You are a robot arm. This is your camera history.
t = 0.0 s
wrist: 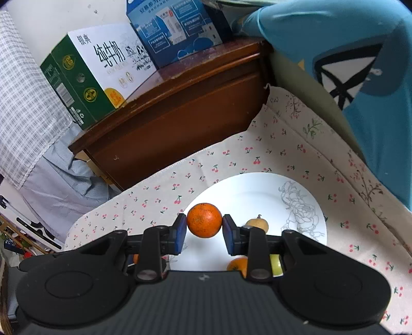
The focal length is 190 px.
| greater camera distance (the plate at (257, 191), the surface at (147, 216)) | The surface at (147, 216). |
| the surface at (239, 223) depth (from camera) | 10 inches. |
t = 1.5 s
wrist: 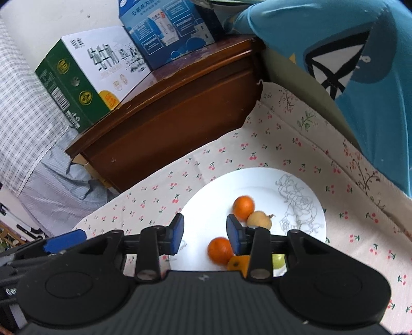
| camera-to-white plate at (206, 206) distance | 11 inches. |
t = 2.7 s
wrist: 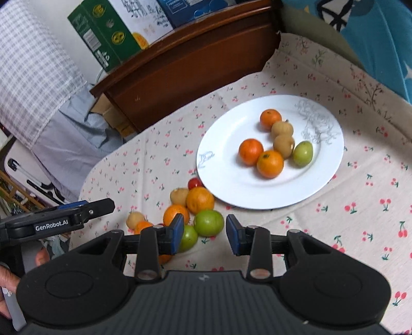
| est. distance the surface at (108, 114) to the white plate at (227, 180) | 22 inches. |
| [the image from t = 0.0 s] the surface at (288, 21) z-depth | 6 inches. |
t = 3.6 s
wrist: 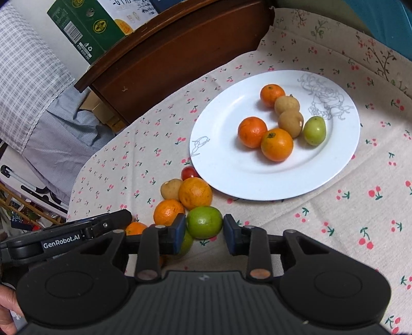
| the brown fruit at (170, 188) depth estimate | 8 inches. |
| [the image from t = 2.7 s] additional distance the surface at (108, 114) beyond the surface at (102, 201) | 15 inches. |
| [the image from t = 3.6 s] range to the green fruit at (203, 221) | 5 inches. |
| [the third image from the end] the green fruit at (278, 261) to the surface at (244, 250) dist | 4 inches. |
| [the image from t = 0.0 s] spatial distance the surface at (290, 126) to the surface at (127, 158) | 14 inches. |
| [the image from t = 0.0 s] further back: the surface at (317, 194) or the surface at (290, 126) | The surface at (290, 126). |
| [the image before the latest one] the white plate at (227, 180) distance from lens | 9 inches. |
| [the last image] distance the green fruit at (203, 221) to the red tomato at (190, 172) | 3 inches. |
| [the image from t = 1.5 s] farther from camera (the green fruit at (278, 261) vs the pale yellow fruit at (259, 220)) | The pale yellow fruit. |
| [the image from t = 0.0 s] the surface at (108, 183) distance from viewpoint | 26 inches. |
